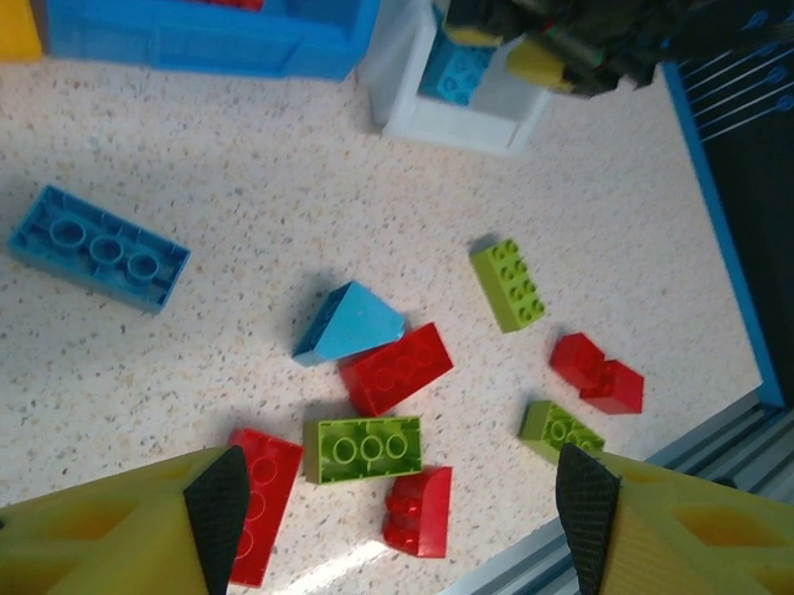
Would you say the small green brick @ (500, 267) is left or right of the gripper? -> right
How far sideways must you move the gripper to be aligned with the blue bin @ (299, 37)? Measure in cm. Round it. Say it as you would aloud. -> six centimetres left
Teleop check — nudging the hand 50 centimetres forward, would it still be short of the blue bin @ (299, 37)? Answer yes or no. -> no
up or down in the picture so the gripper points at the blue bin @ (299, 37) -> up
Give me the range from the camera to the small green brick @ (500, 267). Measure in cm. Round it. Say it as you would aloud. -> thirty-five centimetres
